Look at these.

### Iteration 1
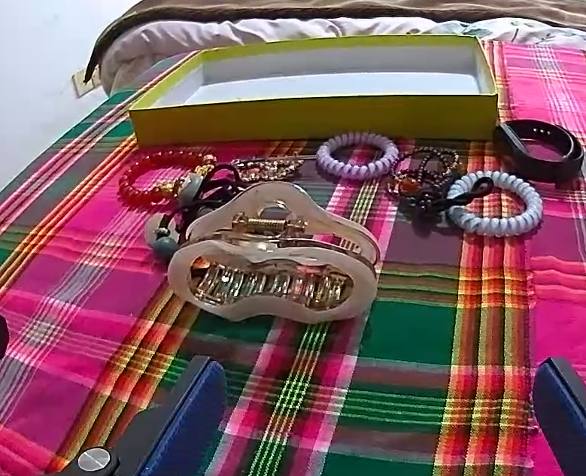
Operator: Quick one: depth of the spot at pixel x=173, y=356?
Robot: 19.3 centimeters
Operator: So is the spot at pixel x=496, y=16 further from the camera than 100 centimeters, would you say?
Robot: no

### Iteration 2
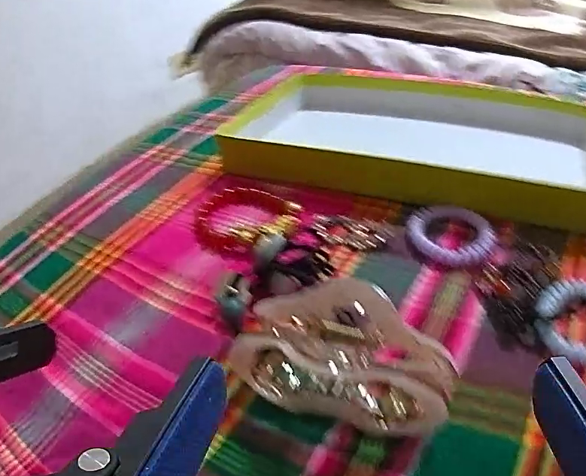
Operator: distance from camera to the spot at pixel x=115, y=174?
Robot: 39.2 centimeters
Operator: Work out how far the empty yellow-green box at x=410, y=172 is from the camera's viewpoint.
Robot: 28.0 centimeters
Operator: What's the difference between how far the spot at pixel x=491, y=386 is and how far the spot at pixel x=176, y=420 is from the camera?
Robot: 9.1 centimeters

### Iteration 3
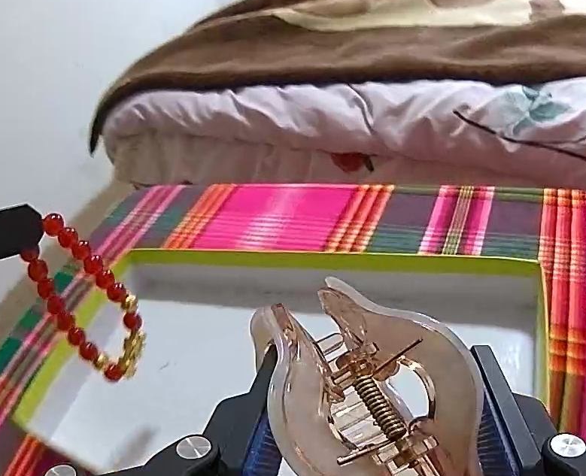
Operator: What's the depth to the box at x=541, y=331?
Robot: 18.9 centimeters

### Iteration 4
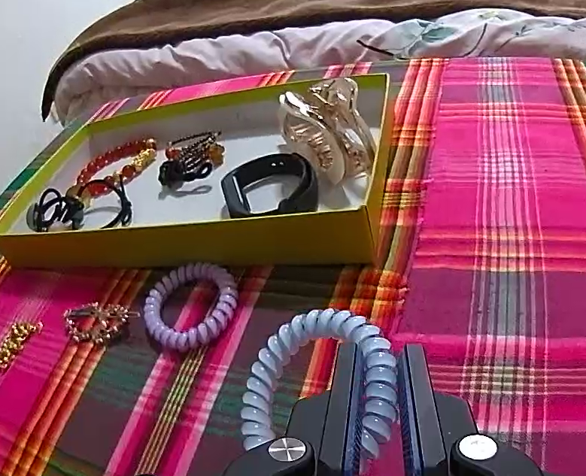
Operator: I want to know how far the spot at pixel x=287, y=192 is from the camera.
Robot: 27.6 centimeters

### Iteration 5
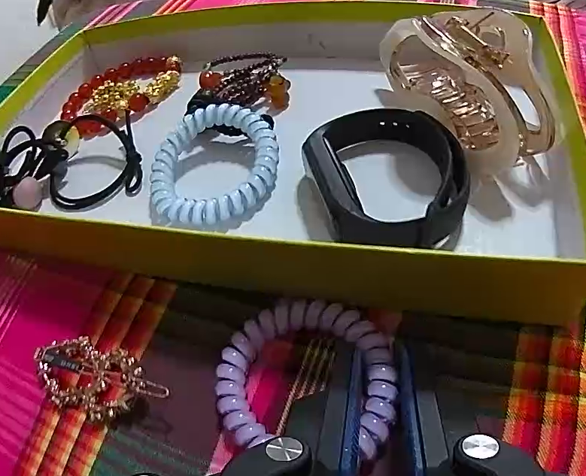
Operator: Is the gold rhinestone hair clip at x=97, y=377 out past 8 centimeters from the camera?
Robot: yes
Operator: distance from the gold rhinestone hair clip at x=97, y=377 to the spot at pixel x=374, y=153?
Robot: 13.1 centimeters
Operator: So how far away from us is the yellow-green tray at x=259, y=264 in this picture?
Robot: 13.1 centimeters

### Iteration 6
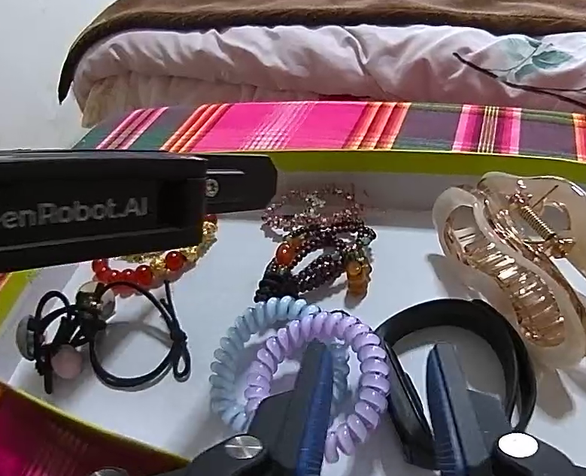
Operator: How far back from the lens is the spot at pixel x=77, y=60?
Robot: 76.1 centimeters
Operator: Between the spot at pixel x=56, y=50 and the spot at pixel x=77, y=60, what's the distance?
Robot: 71.0 centimeters
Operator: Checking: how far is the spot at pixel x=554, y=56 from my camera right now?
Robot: 45.2 centimeters
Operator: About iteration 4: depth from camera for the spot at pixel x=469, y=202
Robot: 23.4 centimeters
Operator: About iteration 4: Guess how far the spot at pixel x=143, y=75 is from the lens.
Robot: 77.9 centimeters
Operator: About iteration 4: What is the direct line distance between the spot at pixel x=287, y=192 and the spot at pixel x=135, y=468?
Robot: 17.5 centimeters
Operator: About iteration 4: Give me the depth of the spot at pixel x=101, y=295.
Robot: 25.8 centimeters
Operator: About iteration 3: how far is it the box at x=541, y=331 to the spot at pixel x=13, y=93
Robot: 148.4 centimeters
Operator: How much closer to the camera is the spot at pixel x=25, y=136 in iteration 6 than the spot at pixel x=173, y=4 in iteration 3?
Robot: 41.8 centimeters
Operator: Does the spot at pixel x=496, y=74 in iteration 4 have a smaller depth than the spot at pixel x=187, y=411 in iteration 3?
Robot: no
